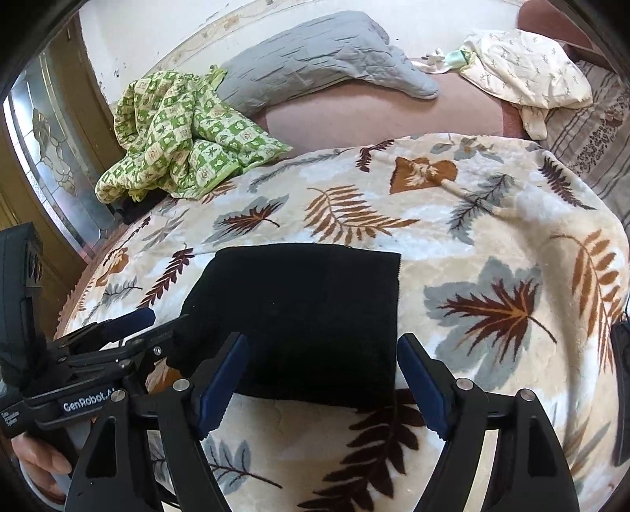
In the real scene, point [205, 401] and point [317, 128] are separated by 63.2 cm, point to point.
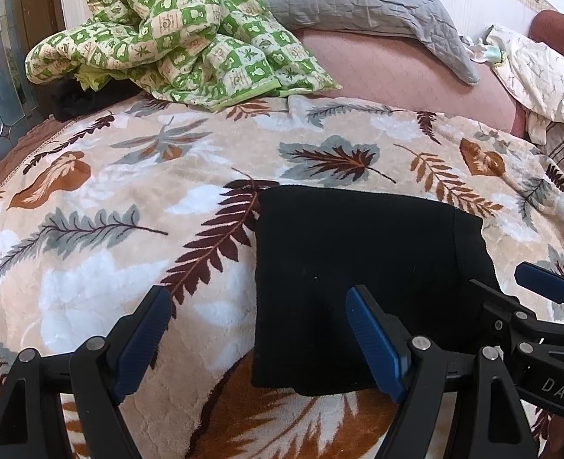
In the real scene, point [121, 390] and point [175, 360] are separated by 11.1 cm, point to point.
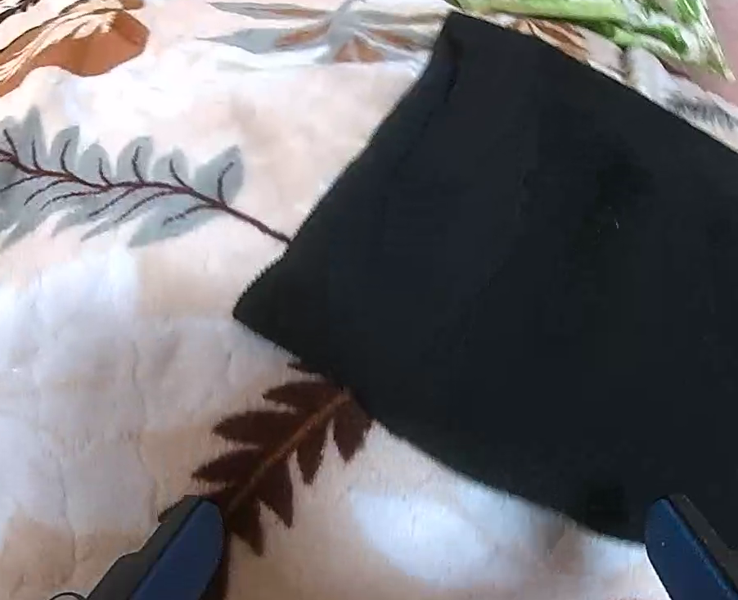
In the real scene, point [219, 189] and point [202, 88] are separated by 7.1 cm, point to point.
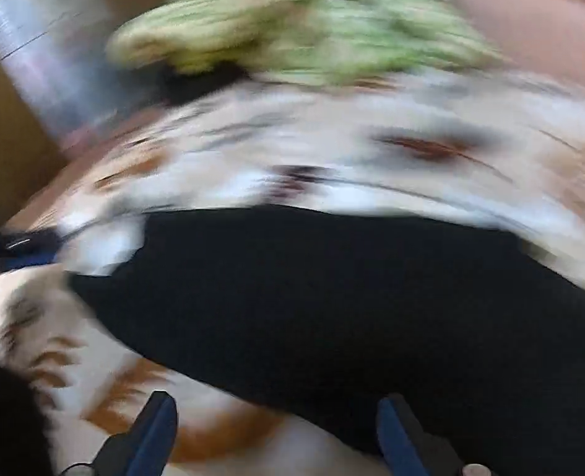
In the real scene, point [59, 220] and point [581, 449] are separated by 61.6 cm, point to point.
